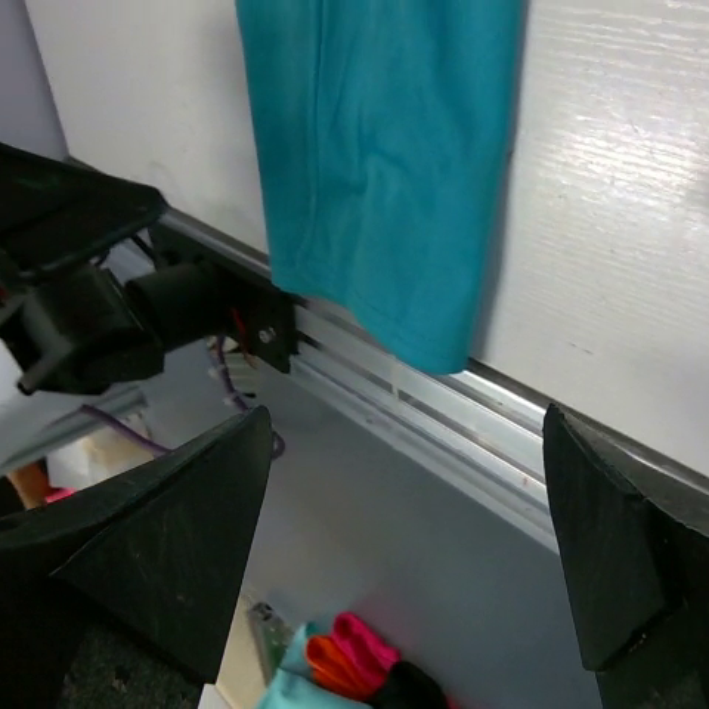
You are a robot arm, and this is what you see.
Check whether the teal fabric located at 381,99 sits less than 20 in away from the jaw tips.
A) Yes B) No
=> A
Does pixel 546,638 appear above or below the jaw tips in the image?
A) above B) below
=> B
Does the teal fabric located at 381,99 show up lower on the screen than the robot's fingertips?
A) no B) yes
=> A
